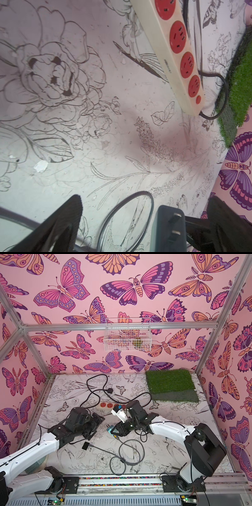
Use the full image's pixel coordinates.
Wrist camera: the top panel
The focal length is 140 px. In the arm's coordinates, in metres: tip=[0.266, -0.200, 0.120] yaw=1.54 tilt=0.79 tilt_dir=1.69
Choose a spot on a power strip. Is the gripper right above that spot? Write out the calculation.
Power strip: at (178, 54)
Going straight down, the gripper lands at: (80, 144)
Error right in the picture ≈ 0.141 m
Error up in the picture ≈ 0.096 m
Picture right, in the arm's axes = (cos(yaw), sin(yaw)) = (cos(1.54), sin(1.54)) = (0.031, 1.000)
Picture up, in the arm's axes = (-sin(yaw), cos(yaw)) = (-1.000, 0.031)
Move = error right × picture right + error up × picture up = 0.141 × (0.031, 1.000) + 0.096 × (-1.000, 0.031) = (-0.092, 0.144) m
Target = tip + move = (0.266, -0.200) + (-0.092, 0.144) = (0.174, -0.056) m
Length of the move = √((-0.092)² + 0.144²) = 0.171 m
Lined up (within 0.02 m)? 0.171 ≥ 0.02, so no
